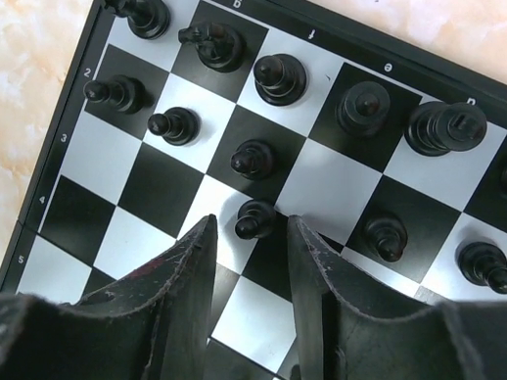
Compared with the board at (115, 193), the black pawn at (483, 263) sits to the right in the photo.
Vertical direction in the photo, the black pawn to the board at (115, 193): up.
